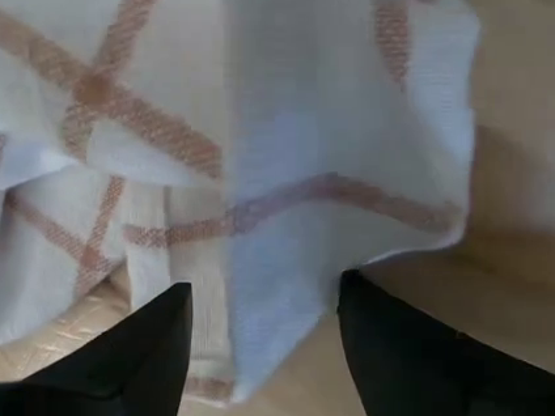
Distance of the towel located at column 338, row 179 from the lens? In millimeters, please.
94 mm.

Estimate the true distance between the surface at column 93, row 88 and the towel located at column 338, row 179. In millimeters, please.
62 mm.

How far does the surface at column 93, row 88 lie from the point of view of this shot? In millimeters, please.
99 mm.

How long would a straight line from the surface at column 136, row 96 to the surface at column 251, row 136 be? In millimeters, please.
30 mm.

What's the spatial distance between the surface at column 83, row 38 and the surface at column 75, row 73? In millimeters, please.
8 mm.

